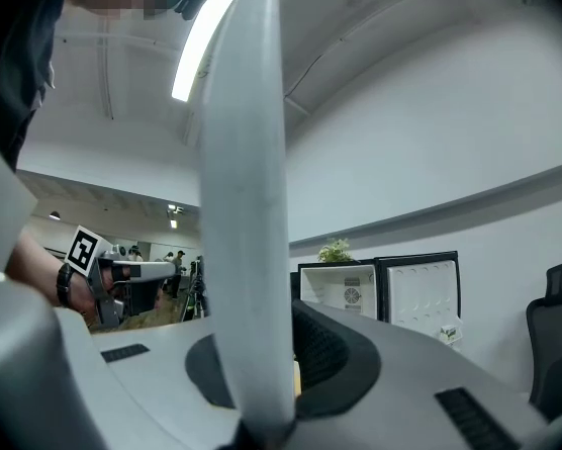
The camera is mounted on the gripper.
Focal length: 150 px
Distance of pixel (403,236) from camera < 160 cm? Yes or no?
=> Yes
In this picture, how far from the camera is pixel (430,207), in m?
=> 0.638 m
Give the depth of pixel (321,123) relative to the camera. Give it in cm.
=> 148.6 cm
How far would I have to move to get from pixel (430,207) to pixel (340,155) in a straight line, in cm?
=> 85.5 cm
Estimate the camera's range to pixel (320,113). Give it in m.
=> 1.519 m
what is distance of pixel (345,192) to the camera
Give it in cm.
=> 115.5 cm
